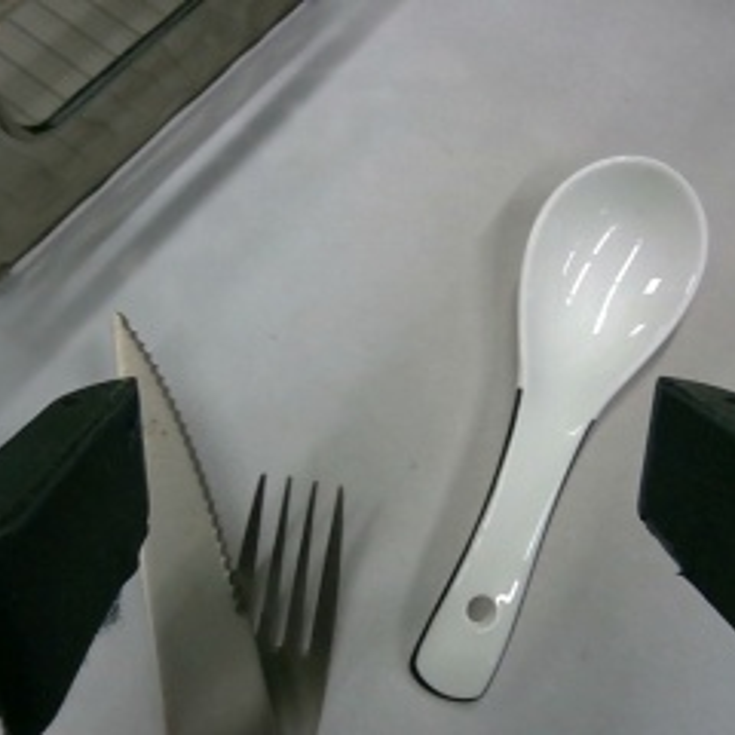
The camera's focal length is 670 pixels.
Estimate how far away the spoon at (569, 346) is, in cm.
15.9
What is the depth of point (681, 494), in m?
0.088
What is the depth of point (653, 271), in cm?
16.9
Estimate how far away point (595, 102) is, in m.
0.200
